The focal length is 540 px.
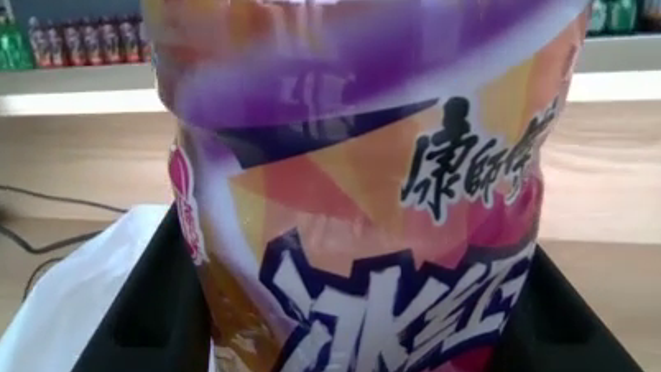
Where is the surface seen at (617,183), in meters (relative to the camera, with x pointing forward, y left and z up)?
(0.485, -0.247, 0.002)

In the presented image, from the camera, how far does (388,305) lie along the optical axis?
7.0 centimetres

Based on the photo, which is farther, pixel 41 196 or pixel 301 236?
pixel 41 196

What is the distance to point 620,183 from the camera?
0.48 m

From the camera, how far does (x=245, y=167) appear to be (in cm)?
6.3

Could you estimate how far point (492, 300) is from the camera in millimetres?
78

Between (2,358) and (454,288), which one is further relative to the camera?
(2,358)

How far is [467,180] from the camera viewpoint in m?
0.07

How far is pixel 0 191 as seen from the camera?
62.4 centimetres

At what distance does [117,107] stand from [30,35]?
169.5 cm

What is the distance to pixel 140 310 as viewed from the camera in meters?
0.09

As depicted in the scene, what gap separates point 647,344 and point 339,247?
394 mm

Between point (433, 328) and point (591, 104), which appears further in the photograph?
point (591, 104)

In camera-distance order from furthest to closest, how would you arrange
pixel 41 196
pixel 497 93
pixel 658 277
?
pixel 41 196, pixel 658 277, pixel 497 93

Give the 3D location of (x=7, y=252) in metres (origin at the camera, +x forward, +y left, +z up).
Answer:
(0.559, 0.351, -0.072)

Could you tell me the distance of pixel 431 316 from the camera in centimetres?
7.3

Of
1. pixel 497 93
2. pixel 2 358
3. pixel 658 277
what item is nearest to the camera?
pixel 497 93

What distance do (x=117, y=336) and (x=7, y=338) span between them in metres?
0.24

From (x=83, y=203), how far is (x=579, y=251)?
52.2cm

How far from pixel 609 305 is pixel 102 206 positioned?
1.677ft

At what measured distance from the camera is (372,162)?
0.200 ft

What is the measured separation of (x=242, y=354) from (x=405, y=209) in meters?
0.04

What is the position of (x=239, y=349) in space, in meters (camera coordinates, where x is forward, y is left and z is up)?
(0.083, 0.014, -0.026)
